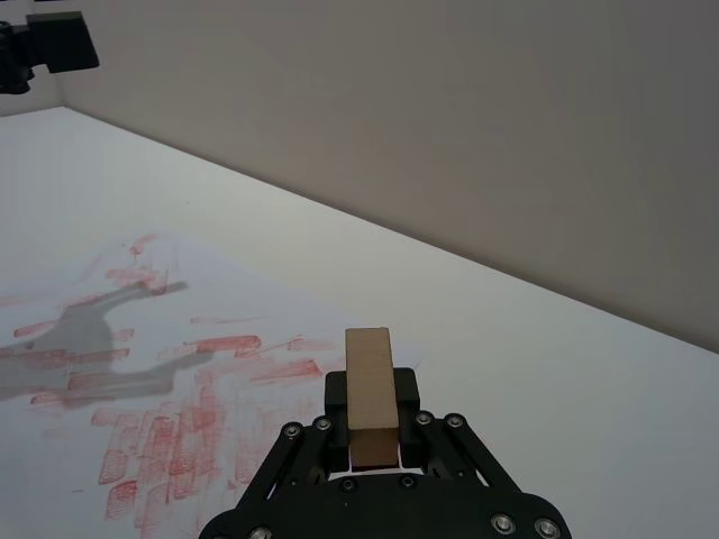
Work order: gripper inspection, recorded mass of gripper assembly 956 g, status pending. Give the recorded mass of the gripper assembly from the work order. 956 g
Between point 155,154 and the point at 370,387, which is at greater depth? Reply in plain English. I'd go with point 155,154.
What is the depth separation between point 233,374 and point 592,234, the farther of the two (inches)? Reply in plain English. Looks like 2.7 inches.
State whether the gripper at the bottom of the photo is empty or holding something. Holding something
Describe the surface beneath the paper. It is a plain white, flat surface next to a pale wall.
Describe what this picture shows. A black robot gripper holds a tan rectangular block near white paper covered in red smudges, with a shadow falling across the paper and part of another black device at the upper left.
